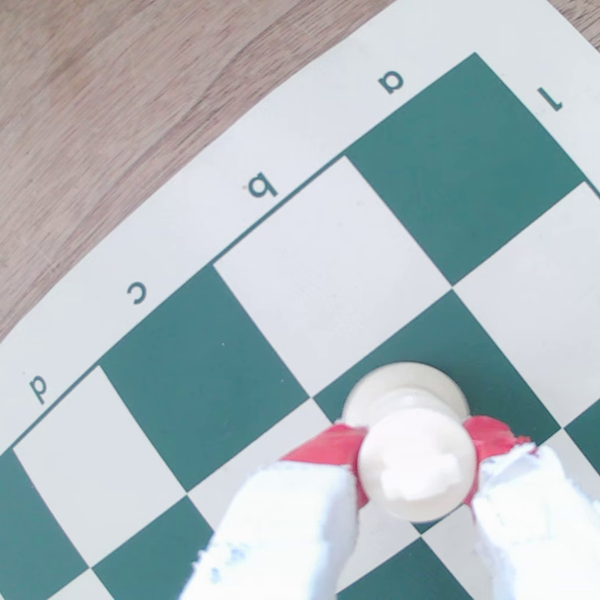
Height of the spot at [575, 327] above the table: 0 millimeters
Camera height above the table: 153 millimeters
